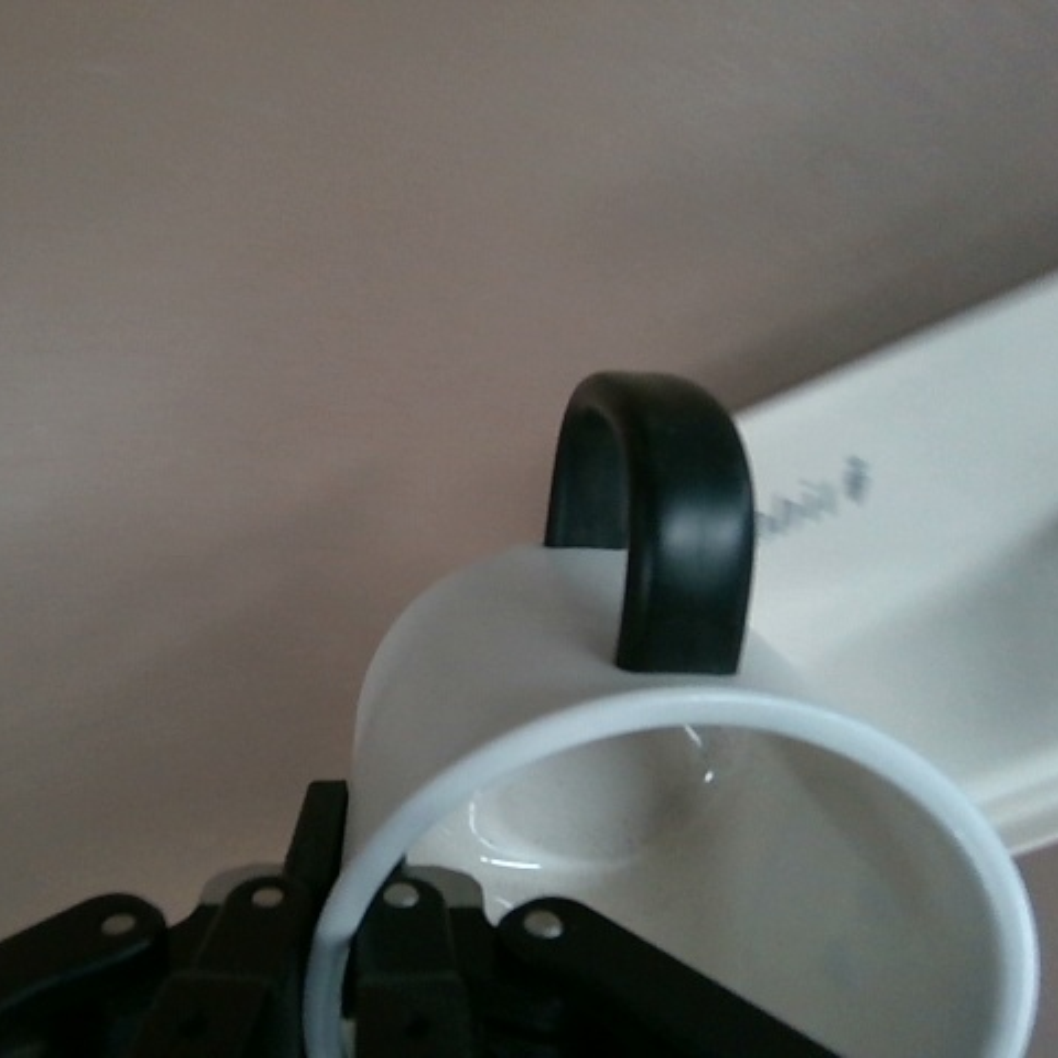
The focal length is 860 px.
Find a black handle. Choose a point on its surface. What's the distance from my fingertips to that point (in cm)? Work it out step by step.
Where the fingertips would meet: pixel (354, 860), depth ~ 16.4 cm
Black handle: pixel (664, 530), depth ~ 10.9 cm
Ahead = object depth - fingertip depth = 10.9 - 16.4 = -5.5 cm
Right of the fingertips ~ 4.3 cm
Down from the fingertips ~ -6.3 cm
Straight-line distance = sqrt(ahead**2 + right**2 + down**2) = sqrt((-5.5)**2 + 4.3**2 + (-6.3)**2) = 9.4 cm
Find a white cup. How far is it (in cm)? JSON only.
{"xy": [532, 708], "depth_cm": 10.9}
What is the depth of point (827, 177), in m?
0.300
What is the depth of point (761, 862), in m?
0.164
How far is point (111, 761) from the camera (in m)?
0.367
